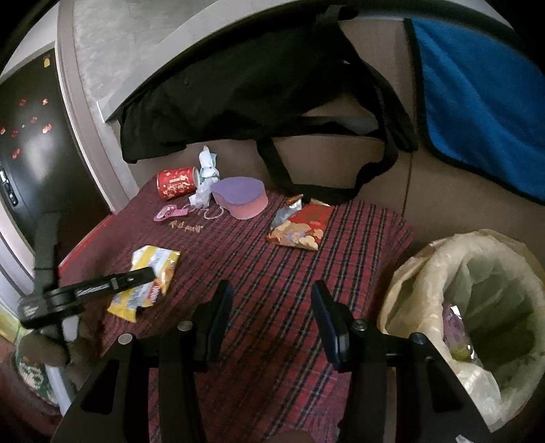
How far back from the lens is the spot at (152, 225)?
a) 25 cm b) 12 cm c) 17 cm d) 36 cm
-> d)
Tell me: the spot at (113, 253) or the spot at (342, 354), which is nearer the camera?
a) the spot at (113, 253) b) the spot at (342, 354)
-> b)
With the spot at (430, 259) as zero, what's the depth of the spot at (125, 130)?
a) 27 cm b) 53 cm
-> a)
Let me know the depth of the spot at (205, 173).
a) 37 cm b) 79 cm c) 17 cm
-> a)
